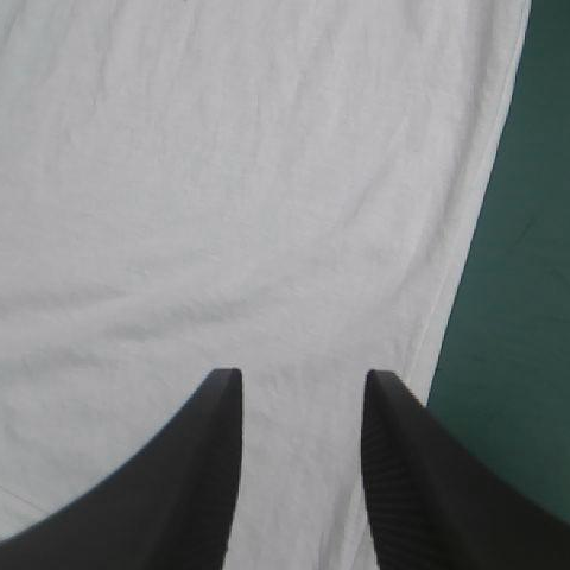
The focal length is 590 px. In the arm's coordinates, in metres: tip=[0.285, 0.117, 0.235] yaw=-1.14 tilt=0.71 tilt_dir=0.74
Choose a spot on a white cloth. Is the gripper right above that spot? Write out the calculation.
White cloth: pixel (171, 190)
Spot straight below the gripper: (379, 431)
Error right in the picture: about -0.112 m
Error up in the picture: about 0.125 m
Picture right, in the arm's axes = (cos(yaw), sin(yaw)) = (cos(-1.14), sin(-1.14)) = (0.418, -0.909)
Picture up, in the arm's axes = (-sin(yaw), cos(yaw)) = (0.909, 0.418)
Move = error right * picture right + error up * picture up = -0.112 * (0.418, -0.909) + 0.125 * (0.909, 0.418) = (0.067, 0.154) m
Goal = tip + move = (0.285, 0.117) + (0.067, 0.154) = (0.352, 0.271) m
Length of the move = sqrt(0.067^2 + 0.154^2) = 0.168 m
Lined up (within 0.02 m)? 0.168 >= 0.02, so no
